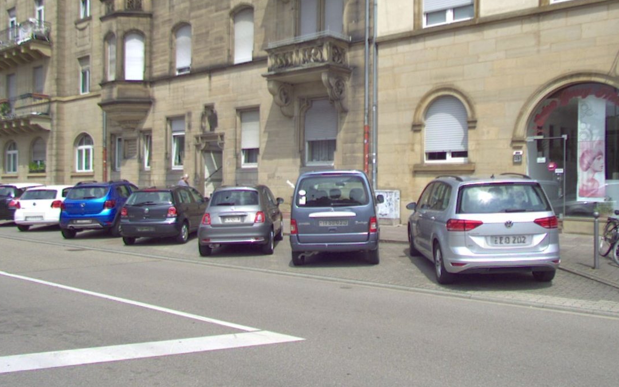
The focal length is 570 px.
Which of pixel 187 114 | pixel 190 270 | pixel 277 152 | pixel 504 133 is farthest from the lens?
pixel 187 114

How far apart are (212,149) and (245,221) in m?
11.1

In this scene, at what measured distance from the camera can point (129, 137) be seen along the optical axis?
25330mm

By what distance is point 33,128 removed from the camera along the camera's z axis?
28.7 m

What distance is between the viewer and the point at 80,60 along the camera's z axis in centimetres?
2809

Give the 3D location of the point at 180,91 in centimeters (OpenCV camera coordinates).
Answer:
(-517, -398, 2293)

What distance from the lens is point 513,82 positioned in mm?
14218

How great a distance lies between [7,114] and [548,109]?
29.1m

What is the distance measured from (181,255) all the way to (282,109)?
279 inches

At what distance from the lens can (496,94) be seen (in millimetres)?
14545

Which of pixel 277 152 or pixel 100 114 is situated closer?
pixel 277 152

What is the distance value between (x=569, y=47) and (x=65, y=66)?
80.0 ft

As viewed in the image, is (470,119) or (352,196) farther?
(470,119)

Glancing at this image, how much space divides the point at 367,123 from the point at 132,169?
1254 centimetres

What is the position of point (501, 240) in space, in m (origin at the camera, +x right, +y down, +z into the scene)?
(2.71, 0.64, 8.02)

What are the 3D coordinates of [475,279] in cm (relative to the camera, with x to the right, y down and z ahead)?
(269, 135, 928)

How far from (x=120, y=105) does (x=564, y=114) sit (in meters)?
17.1

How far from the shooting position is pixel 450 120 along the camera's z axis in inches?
613

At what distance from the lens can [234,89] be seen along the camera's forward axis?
20.9 metres

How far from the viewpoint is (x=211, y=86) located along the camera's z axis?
2174 cm

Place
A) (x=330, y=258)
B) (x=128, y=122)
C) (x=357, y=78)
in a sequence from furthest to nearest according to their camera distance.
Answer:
1. (x=128, y=122)
2. (x=357, y=78)
3. (x=330, y=258)

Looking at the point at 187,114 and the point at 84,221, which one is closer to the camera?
the point at 84,221

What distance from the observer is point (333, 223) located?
10482 millimetres
